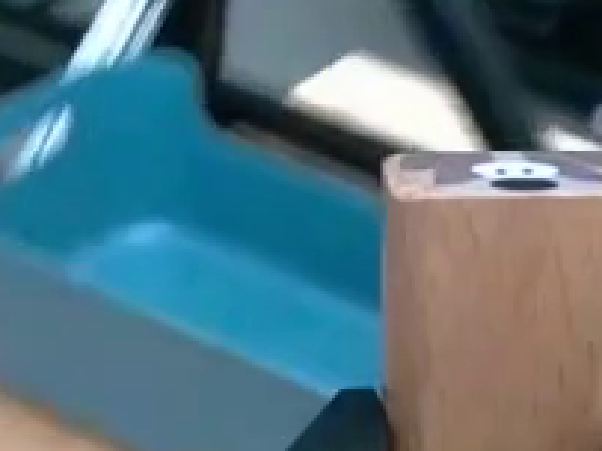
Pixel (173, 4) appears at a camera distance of 44 centimeters.
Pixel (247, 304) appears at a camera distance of 40 centimeters.
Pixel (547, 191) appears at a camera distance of 9 centimeters.
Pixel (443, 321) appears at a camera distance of 9 centimeters.
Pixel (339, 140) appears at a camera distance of 48 centimeters.
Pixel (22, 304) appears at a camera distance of 30 centimeters.
